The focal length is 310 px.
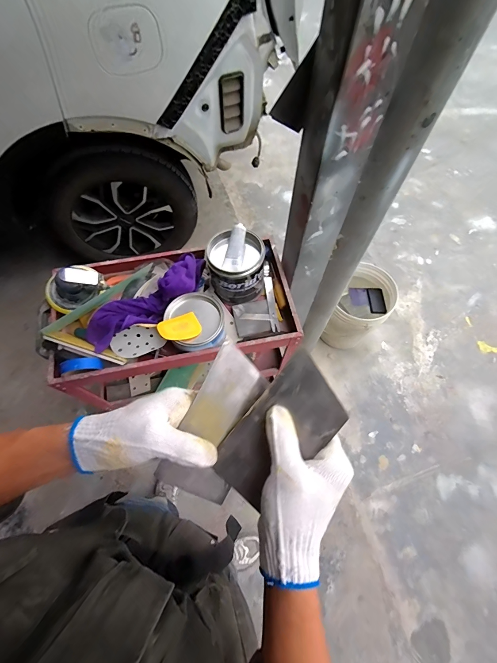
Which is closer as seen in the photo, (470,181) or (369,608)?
(369,608)

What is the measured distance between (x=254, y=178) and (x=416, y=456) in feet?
6.431

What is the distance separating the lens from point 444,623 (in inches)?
43.42

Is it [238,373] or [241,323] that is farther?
[241,323]

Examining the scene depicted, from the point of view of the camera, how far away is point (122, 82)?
0.960 meters

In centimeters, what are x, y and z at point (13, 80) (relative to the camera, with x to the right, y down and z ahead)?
(-70.0, -74.9, 91.4)

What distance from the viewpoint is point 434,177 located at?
2.160 meters

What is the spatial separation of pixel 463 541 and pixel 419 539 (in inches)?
6.87

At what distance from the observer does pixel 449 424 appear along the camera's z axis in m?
1.458

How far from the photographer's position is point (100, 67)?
91.5cm

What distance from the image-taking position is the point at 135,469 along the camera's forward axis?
132.7 cm

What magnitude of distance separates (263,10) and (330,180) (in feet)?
3.309

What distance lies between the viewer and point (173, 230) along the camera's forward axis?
5.226 feet

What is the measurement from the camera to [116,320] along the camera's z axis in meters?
0.752

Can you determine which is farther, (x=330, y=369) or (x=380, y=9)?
(x=330, y=369)

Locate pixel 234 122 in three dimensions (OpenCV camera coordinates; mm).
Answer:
(-59, -862, 1263)

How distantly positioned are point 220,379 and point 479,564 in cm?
154.9

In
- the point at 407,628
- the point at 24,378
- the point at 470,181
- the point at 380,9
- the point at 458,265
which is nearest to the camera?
the point at 380,9

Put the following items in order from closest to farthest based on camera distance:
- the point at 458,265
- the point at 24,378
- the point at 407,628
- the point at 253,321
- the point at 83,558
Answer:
the point at 83,558 < the point at 253,321 < the point at 407,628 < the point at 24,378 < the point at 458,265

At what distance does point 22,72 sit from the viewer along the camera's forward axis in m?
0.901

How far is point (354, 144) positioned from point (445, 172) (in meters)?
2.158

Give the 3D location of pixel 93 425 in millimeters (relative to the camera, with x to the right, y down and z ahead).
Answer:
(-140, 85, 277)

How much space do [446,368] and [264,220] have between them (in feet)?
4.345
